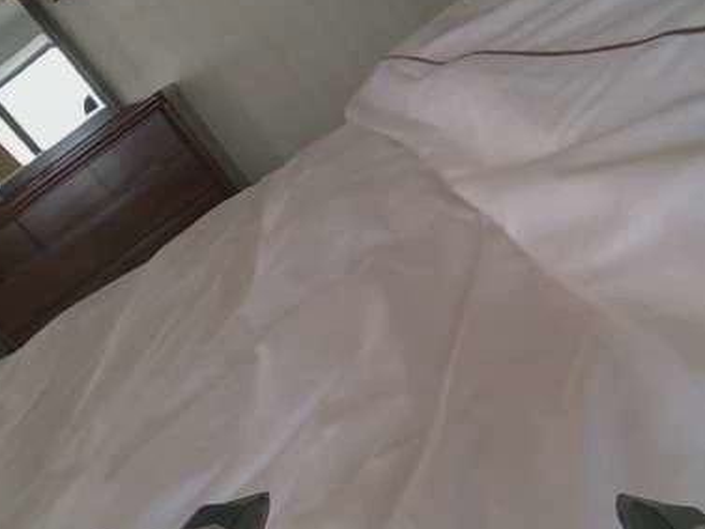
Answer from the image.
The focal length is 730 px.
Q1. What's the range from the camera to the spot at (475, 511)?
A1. 32.1 cm

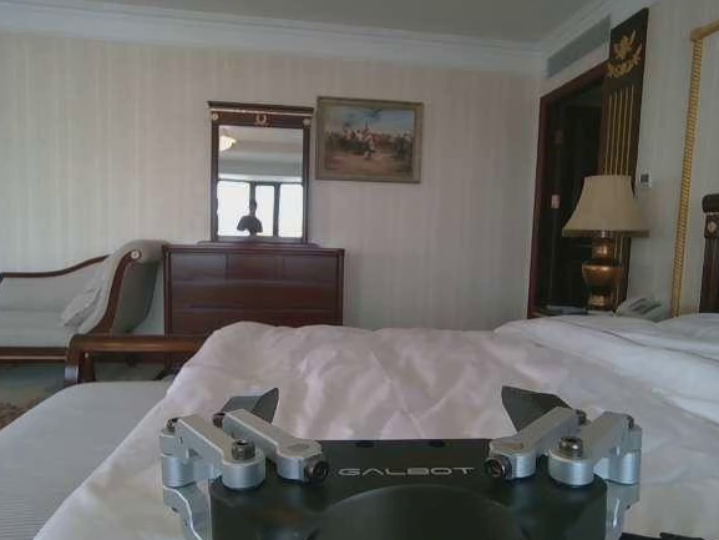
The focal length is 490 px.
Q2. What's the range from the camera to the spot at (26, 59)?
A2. 337.4 cm

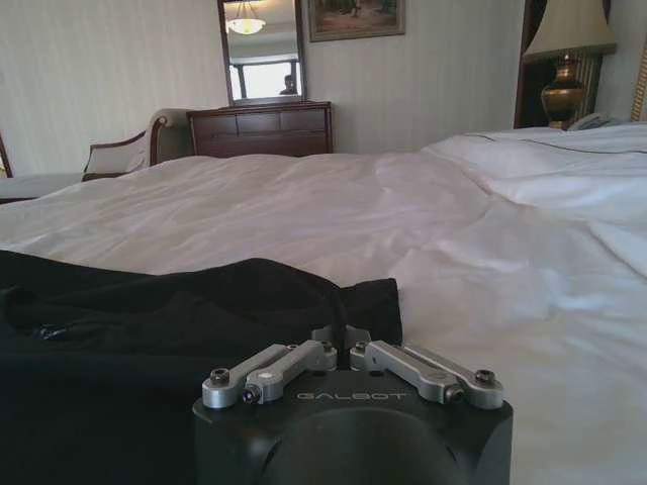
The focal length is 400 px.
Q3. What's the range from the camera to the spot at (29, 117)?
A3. 375.3 cm

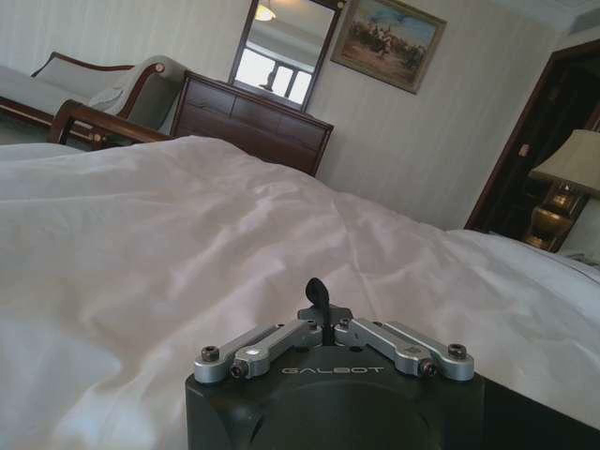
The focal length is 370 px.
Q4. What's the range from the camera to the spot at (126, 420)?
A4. 18.6 cm

